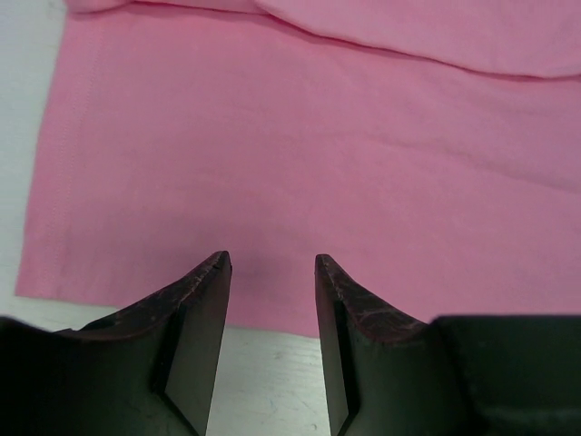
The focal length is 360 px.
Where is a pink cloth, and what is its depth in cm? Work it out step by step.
Position in the image: (202, 132)
Opposite edges: (294, 333), (334, 42)
Size in pixels = √((334 - 294)² + (333 - 42)²) = 294 px
True size ≈ 18.1 cm
Distance from the camera = focal length · true size / size in pixels = 360 · 18.1 / 294 = 22.2 cm
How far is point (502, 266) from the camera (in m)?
0.22
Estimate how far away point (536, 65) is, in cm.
22.6
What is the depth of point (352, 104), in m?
0.22
